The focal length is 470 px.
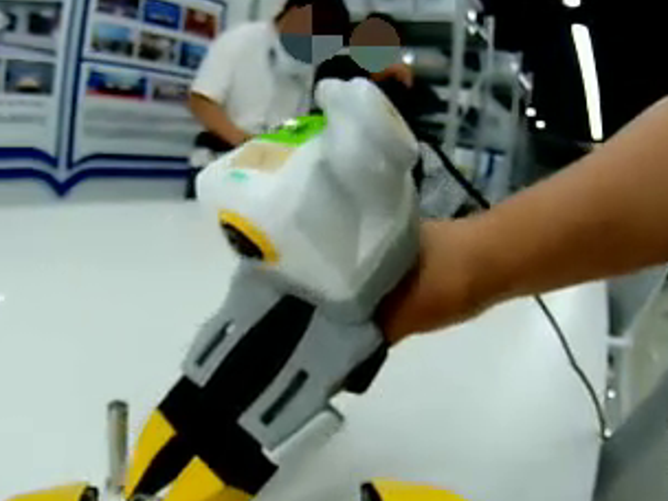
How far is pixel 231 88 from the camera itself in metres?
1.447

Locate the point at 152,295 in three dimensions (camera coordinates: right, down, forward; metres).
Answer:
(-0.220, 0.055, 0.537)

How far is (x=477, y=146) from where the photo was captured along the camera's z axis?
3.108 metres

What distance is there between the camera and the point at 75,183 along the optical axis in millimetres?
2189

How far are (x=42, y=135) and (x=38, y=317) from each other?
2.035m

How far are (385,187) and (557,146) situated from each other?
502.2cm

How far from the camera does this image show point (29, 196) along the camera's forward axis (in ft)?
6.494

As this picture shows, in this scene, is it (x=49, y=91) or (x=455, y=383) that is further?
(x=49, y=91)

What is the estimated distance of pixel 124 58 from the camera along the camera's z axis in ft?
7.342

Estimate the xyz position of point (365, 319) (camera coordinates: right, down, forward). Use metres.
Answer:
(0.013, 0.027, 0.180)

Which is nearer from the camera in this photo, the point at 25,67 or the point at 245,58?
the point at 245,58

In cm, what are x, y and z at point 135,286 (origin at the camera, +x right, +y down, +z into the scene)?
(-25.1, 4.6, 55.2)

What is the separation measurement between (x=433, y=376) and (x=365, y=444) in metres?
0.156

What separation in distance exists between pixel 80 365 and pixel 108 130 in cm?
231.5

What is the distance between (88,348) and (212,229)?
643 millimetres

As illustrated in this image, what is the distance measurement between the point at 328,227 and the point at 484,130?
131.82 inches

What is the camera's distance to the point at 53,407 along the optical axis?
0.273m

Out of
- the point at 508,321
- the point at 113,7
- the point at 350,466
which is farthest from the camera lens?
the point at 113,7

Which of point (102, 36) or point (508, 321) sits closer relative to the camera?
point (508, 321)

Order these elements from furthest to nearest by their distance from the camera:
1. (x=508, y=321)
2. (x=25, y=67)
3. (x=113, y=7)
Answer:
(x=113, y=7) → (x=25, y=67) → (x=508, y=321)

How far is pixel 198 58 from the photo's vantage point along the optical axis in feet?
8.746

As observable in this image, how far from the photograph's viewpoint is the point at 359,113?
0.148m

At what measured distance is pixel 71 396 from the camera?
0.960ft
